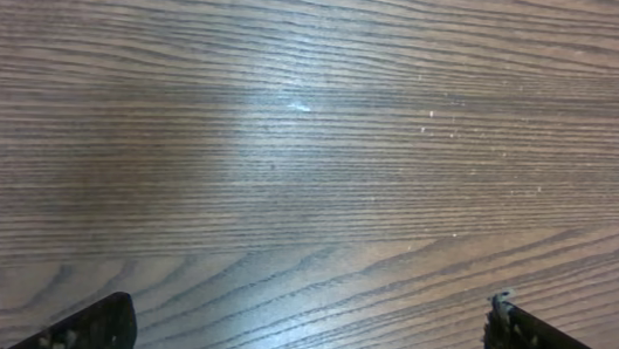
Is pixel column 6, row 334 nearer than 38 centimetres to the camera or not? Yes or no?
Yes.

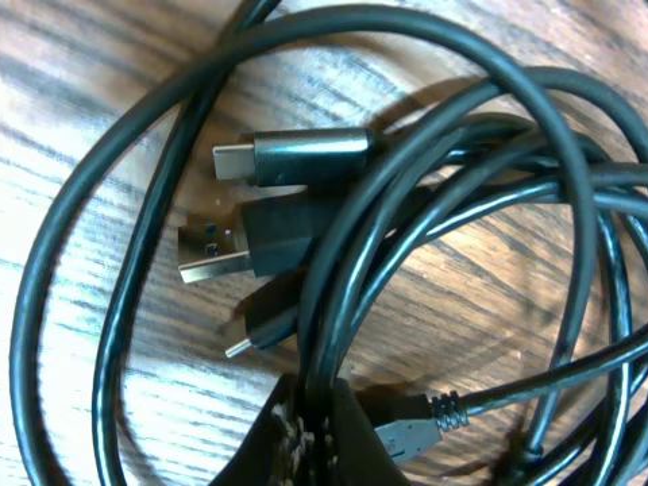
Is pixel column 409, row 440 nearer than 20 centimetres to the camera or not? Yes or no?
Yes.

